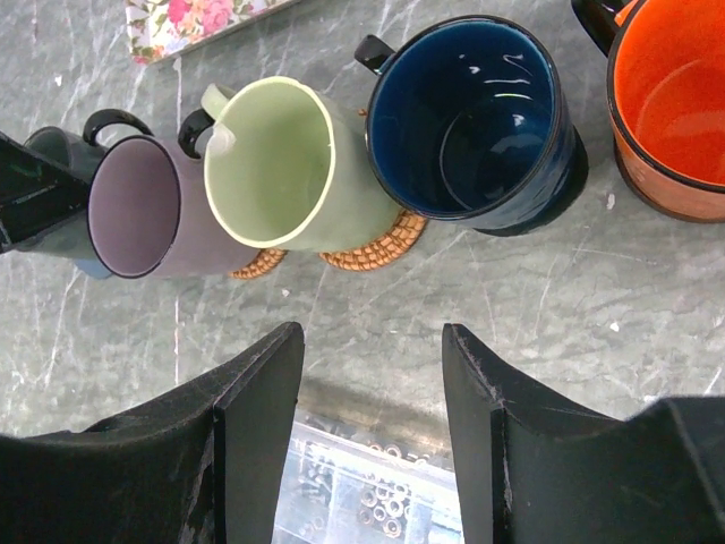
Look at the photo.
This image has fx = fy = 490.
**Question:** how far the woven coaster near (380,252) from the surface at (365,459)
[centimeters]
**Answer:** Approximately 12.8cm

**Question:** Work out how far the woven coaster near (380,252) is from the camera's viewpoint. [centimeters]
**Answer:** Approximately 32.2cm

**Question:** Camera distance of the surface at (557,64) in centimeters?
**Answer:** Approximately 27.2cm

